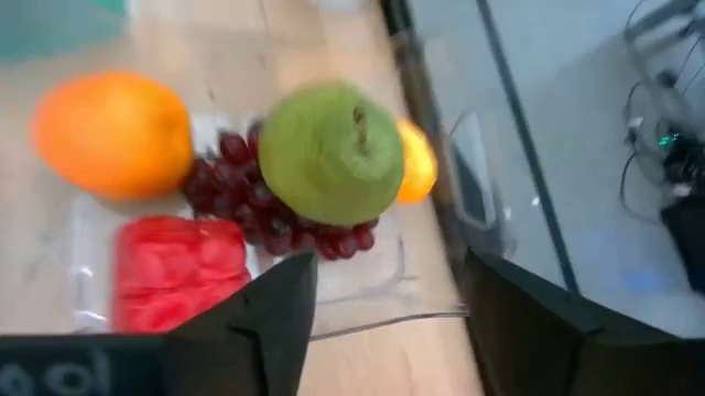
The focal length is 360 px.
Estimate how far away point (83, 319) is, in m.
0.21
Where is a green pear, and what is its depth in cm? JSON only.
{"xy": [329, 154], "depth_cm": 15.5}
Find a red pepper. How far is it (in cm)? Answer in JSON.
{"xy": [176, 270], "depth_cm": 15.5}
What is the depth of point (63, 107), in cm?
16.6
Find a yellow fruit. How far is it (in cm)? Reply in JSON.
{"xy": [416, 163], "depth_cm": 22.9}
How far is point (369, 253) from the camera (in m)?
0.28
